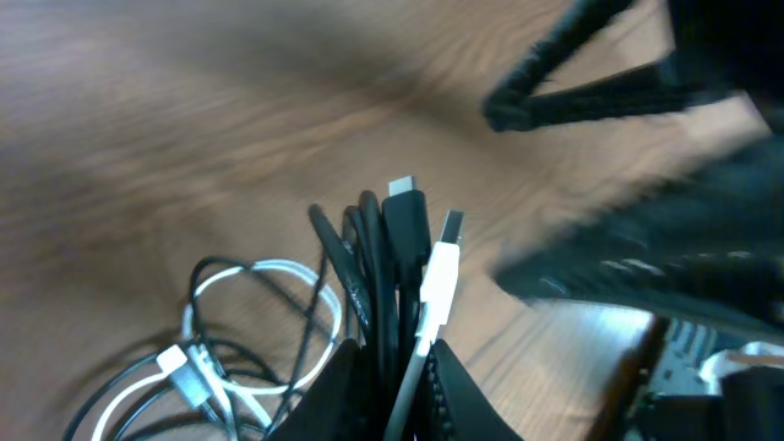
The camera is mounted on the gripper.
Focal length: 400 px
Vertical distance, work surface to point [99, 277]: 0.0 cm
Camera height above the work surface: 31.4 cm
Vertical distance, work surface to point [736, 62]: 27.9 cm
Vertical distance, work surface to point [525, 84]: 24.0 cm
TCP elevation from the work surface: 22.2 cm
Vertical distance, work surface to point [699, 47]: 27.6 cm
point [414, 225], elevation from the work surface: 23.7 cm
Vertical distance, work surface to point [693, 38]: 27.6 cm
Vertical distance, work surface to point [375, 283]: 23.2 cm
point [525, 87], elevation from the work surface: 23.9 cm
